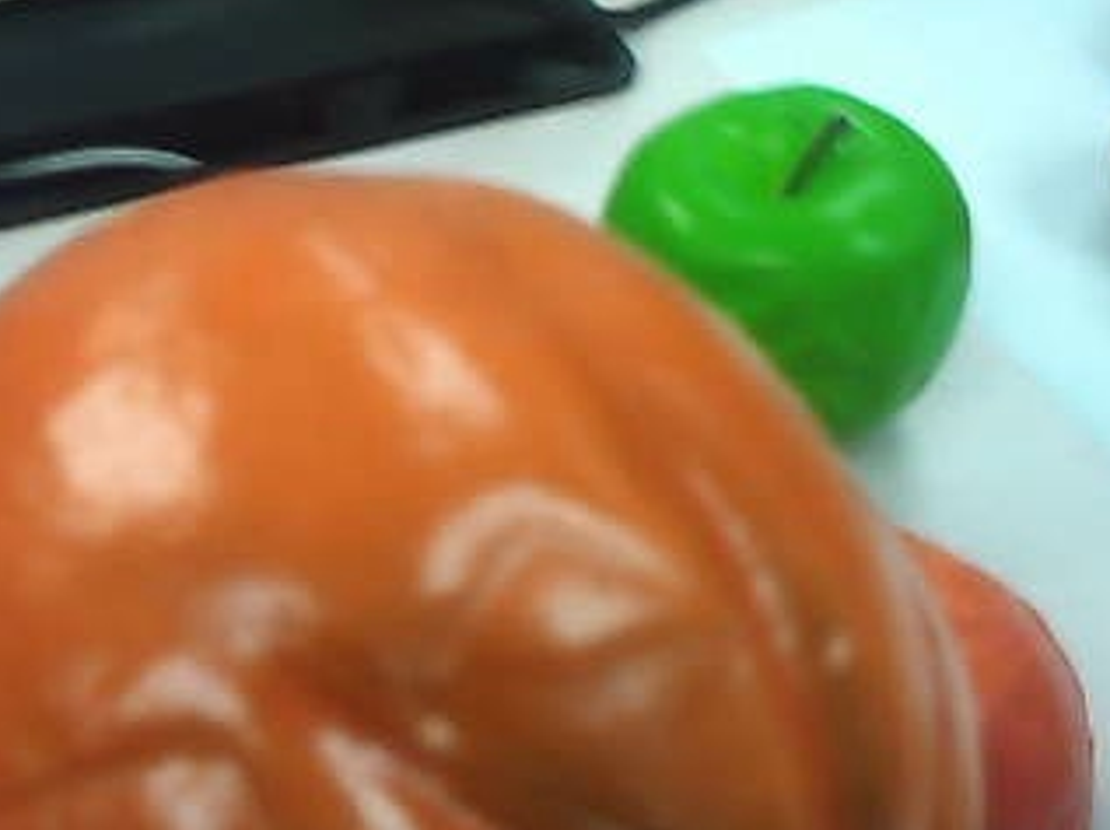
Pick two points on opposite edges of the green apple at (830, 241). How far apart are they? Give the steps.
Actual size ≈ 7.4 cm
Edge pixels: (690, 110), (946, 349)
Size in the image = sqrt((946 - 690)^2 + (349 - 110)^2) = 350 px
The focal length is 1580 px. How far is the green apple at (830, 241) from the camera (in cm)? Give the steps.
Depth = focal length * actual size / size in the image = 1580 * 7.4 / 350 = 33.4 cm
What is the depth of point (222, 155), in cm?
44.6
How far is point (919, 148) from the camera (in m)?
0.331
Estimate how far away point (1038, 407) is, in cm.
37.0
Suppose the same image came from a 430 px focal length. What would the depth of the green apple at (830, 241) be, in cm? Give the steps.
Depth = focal length * actual size / size in the image = 430 * 7.4 / 350 = 9.1 cm
